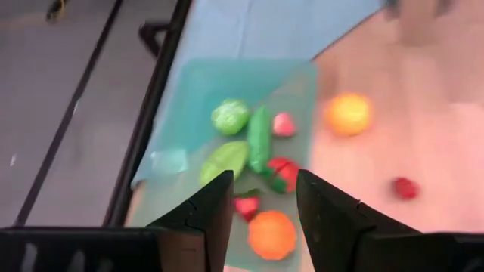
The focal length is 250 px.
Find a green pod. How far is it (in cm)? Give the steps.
Pixel: (259, 134)
Edges: (259, 108), (259, 173)
Apparent span = 173 - 108 = 65 px
Physical span: about 8.9 cm
Distance = focal length * physical span / apparent span = 250 * 8.9 / 65 = 34.2 cm
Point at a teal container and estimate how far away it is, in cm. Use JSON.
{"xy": [274, 83], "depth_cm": 36.5}
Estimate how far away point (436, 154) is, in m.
0.301
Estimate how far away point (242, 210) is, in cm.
29.2
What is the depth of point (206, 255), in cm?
6.1
